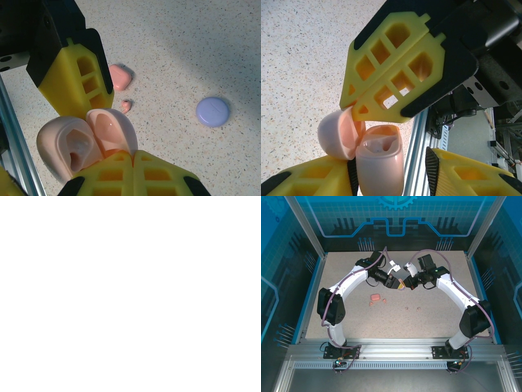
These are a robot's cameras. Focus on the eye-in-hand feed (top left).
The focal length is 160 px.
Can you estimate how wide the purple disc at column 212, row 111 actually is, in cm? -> 4.8 centimeters
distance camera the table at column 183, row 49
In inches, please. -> 12.5 inches
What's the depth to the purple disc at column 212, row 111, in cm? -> 25.0 centimeters
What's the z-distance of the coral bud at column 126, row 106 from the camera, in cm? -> 31.0 centimeters
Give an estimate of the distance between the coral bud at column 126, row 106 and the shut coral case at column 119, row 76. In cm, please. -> 6.2 centimeters
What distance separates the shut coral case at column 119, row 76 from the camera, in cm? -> 32.3 centimeters
